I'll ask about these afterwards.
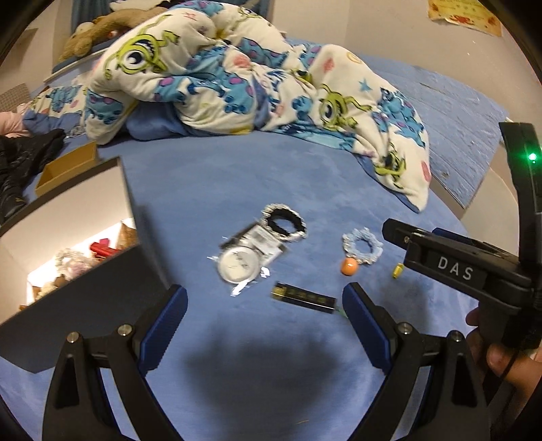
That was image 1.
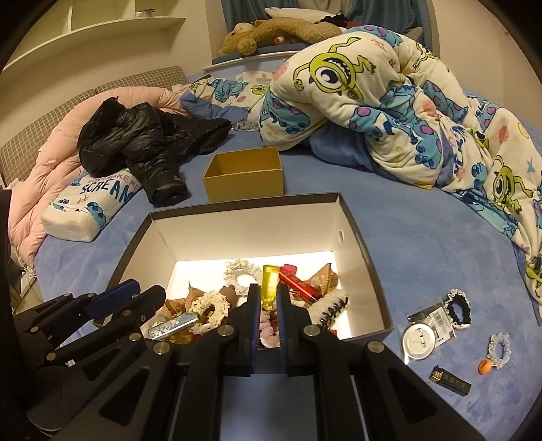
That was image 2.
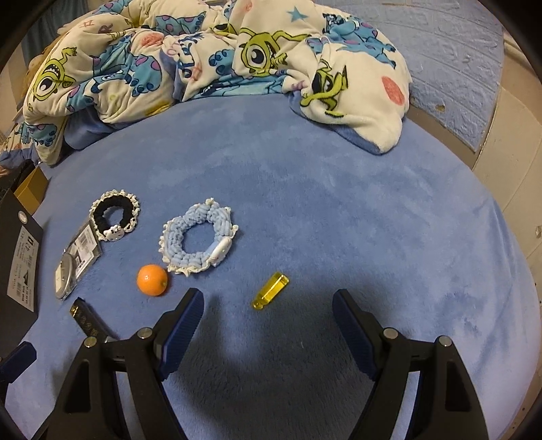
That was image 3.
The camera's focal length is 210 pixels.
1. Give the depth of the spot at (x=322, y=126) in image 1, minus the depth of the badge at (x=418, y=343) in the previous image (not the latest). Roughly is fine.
41 cm
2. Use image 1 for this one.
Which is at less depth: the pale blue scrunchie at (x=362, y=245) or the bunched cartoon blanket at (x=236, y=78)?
the pale blue scrunchie
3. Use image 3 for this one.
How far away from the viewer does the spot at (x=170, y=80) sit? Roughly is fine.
40 cm
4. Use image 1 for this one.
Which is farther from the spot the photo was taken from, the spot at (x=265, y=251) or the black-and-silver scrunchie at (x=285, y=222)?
the black-and-silver scrunchie at (x=285, y=222)
